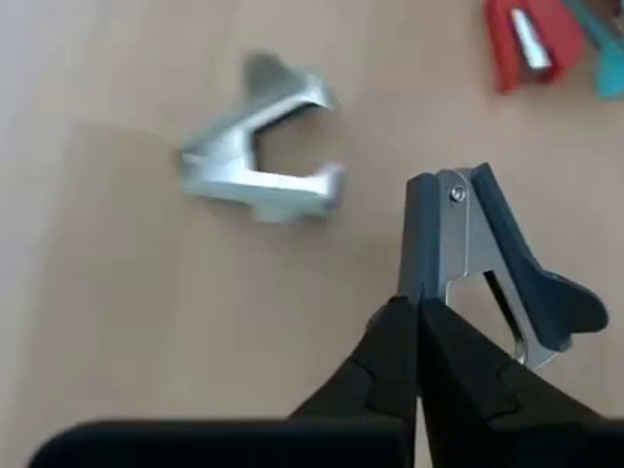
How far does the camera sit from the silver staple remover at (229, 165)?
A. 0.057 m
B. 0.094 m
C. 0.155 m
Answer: C. 0.155 m
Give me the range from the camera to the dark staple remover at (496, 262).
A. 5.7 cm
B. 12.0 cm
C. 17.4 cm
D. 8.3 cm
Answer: B. 12.0 cm
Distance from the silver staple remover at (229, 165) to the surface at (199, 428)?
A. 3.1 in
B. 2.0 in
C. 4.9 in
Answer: C. 4.9 in
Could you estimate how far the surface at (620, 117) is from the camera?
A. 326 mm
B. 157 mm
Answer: B. 157 mm
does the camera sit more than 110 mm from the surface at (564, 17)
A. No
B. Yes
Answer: B. Yes
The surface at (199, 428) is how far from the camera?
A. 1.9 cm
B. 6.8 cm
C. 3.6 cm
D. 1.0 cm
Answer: C. 3.6 cm
